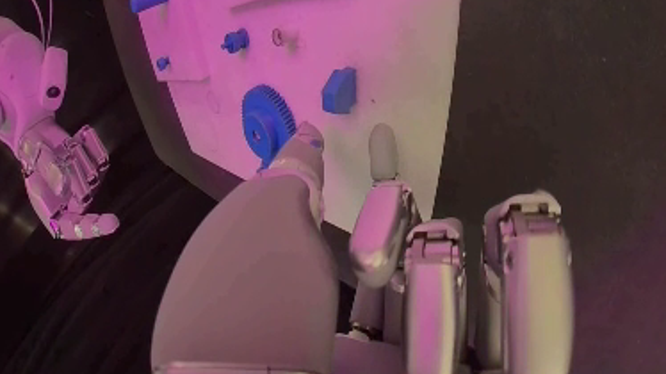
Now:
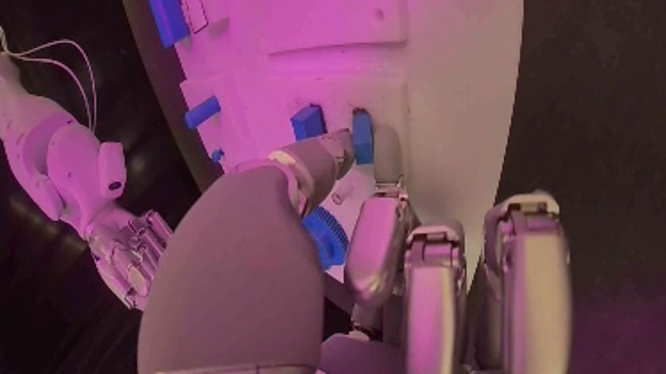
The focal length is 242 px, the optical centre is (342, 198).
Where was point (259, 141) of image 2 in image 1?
[204, 28]
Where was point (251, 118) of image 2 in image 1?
[199, 0]
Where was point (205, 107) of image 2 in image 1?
out of view
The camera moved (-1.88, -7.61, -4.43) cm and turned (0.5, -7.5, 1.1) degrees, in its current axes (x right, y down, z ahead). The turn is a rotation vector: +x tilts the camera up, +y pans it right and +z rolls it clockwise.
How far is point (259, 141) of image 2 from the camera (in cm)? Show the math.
In image 1: (204, 28)
Lens distortion: too large to triangulate
Depth ≈ 24.5 cm
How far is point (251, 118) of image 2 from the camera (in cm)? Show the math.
In image 1: (199, 0)
Lens distortion: too large to triangulate
Depth ≈ 23.1 cm
